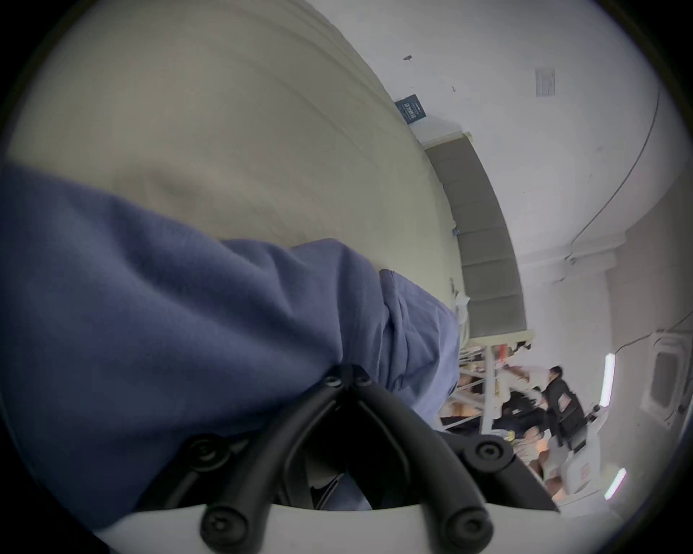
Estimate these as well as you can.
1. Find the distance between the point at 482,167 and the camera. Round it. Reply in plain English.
Roughly 32 inches from the viewpoint.
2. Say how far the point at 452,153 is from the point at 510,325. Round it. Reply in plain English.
roughly 38 inches
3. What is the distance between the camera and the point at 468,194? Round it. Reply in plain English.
About 34 inches.
